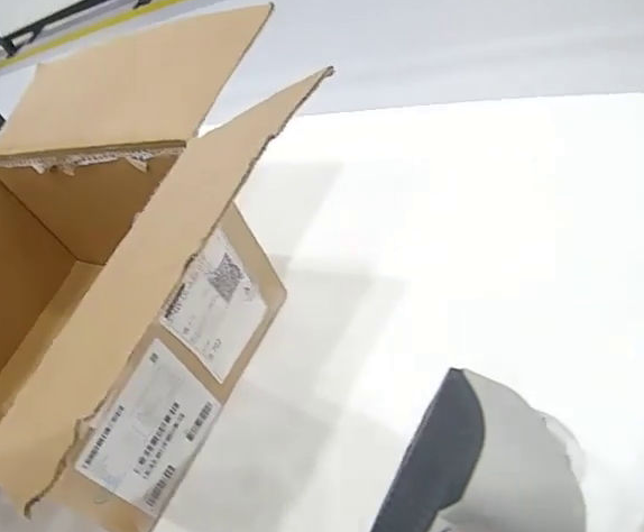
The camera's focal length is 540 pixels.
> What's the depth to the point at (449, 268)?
Looking through the camera, the point at (449, 268) is about 417 millimeters away.
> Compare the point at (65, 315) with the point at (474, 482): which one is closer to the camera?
Between the point at (65, 315) and the point at (474, 482), the one more in the foreground is the point at (474, 482).
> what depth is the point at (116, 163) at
The estimated depth of the point at (116, 163) from the camera is 403 millimeters.
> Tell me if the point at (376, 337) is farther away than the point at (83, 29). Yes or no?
No.
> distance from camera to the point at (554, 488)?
The z-distance from the camera to the point at (554, 488) is 84 millimeters.
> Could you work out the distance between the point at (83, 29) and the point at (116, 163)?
The segment joining the point at (83, 29) and the point at (116, 163) has a length of 3323 millimeters.
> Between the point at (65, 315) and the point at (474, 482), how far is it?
Straight-line distance, the point at (474, 482) to the point at (65, 315): 555 millimeters.
